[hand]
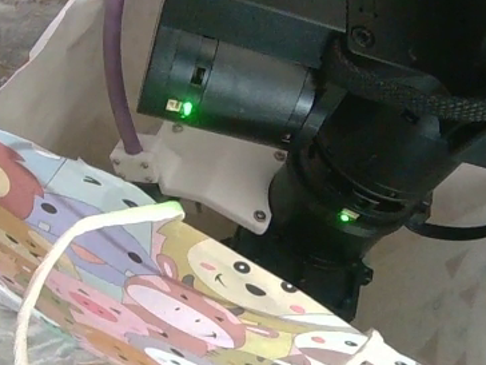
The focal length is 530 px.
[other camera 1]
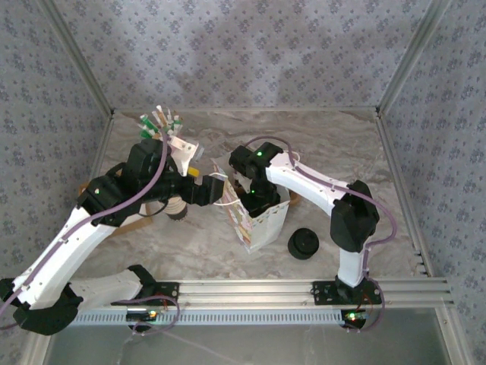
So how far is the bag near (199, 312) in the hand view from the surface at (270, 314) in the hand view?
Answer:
3.9 cm
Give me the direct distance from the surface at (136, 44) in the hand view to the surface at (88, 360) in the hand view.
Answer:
25.8 cm
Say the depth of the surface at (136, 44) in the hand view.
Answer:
23.6 cm
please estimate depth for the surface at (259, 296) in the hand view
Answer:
19.0 cm
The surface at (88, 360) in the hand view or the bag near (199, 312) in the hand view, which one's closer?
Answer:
the bag near (199, 312) in the hand view
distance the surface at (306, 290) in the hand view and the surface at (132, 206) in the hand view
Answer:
10.0 cm
